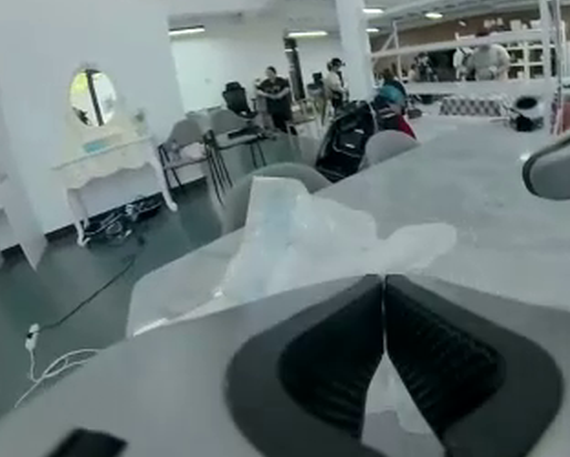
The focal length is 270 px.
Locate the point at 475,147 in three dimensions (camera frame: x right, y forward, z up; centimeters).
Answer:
(58.8, 69.4, 23.0)

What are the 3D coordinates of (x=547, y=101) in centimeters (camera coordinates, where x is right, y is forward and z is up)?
(182.5, 121.4, 80.5)

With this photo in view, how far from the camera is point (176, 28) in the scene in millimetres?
4425

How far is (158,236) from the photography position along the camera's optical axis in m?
2.439

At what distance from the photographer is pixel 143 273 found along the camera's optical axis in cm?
198.6

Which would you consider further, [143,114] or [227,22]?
[227,22]

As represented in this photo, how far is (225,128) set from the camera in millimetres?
3393

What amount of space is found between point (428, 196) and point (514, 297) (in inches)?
12.46

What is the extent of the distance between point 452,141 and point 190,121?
277.2 centimetres

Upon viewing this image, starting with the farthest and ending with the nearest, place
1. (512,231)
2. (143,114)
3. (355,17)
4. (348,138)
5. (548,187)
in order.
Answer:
(143,114), (355,17), (348,138), (512,231), (548,187)

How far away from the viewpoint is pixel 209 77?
5.101 m

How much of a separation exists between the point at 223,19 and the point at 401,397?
6.279m

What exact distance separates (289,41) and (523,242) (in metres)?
6.261

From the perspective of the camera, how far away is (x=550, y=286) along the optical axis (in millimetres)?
257

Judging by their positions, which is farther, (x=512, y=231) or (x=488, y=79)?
(x=488, y=79)

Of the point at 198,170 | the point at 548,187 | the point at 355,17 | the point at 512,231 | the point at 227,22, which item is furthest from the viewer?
the point at 227,22

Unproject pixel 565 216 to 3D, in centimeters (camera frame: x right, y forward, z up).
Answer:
(47.1, 32.6, -1.7)

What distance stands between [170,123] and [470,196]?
3.195 metres

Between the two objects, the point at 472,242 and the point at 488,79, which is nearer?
the point at 472,242

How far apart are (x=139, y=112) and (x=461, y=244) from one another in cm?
325.2

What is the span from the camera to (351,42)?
257.1 cm

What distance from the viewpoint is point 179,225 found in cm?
254.1

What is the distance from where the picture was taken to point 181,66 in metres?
4.830
